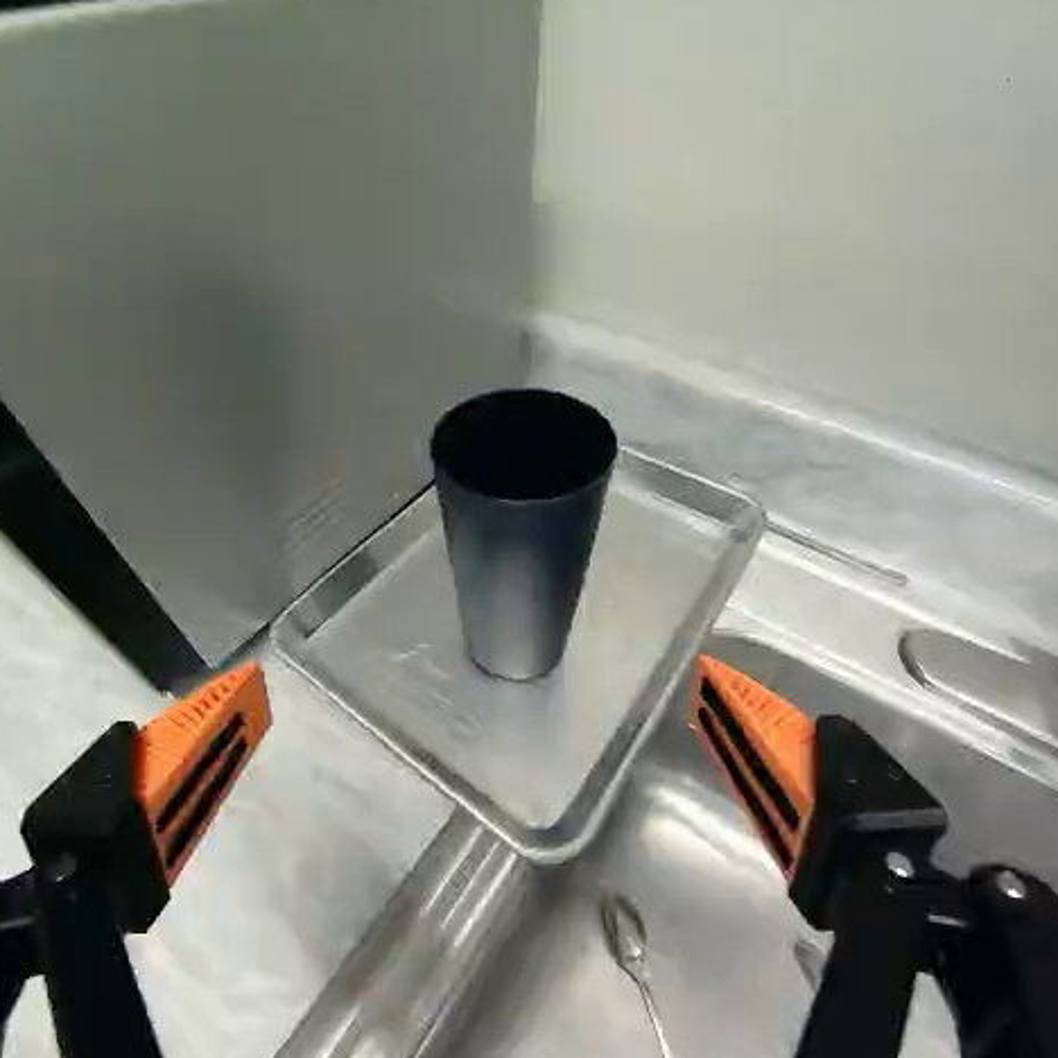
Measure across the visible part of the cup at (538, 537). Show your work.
Real size ≈ 7.5 cm
Edges: (442, 512), (591, 551)
Apparent size = √((591 − 442)² + (551 − 512)²) = 154 px
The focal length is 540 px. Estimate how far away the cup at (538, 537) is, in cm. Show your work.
Depth = focal length × real size ÷ apparent size = 540 × 7.5 ÷ 154 = 26.3 cm
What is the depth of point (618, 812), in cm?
46.7
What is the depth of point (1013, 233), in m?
0.287
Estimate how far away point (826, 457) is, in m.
0.397
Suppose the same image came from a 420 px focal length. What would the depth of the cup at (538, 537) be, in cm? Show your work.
Depth = focal length × real size ÷ apparent size = 420 × 7.5 ÷ 154 = 20.5 cm
